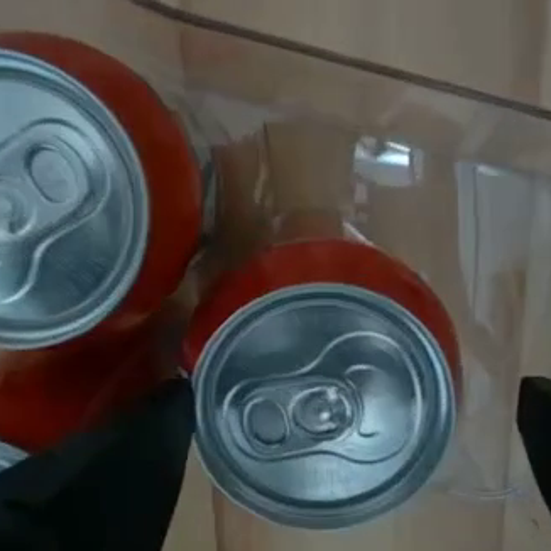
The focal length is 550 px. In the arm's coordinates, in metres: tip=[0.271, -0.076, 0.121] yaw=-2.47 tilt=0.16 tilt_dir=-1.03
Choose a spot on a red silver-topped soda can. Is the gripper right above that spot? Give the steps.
Red silver-topped soda can: pixel (328, 401)
Spot straight below the gripper: (348, 400)
Offset right in the picture ≈ -0.004 m
Offset up in the picture ≈ 0.000 m
Picture right, in the arm's axes = (cos(yaw), sin(yaw)) = (cos(-2.47), sin(-2.47)) = (-0.783, -0.622)
Picture up, in the arm's axes = (-sin(yaw), cos(yaw)) = (0.622, -0.783)
Move = offset right × picture right + offset up × picture up = -0.004 × (-0.783, -0.622) + 0.000 × (0.622, -0.783) = (0.003, 0.002) m
New position = tip + move = (0.271, -0.076) + (0.003, 0.002) = (0.274, -0.074) m
Distance to move = √(0.003² + 0.002²) = 0.004 m
Lined up (within 0.02 m)? 0.004 < 0.02, so yes
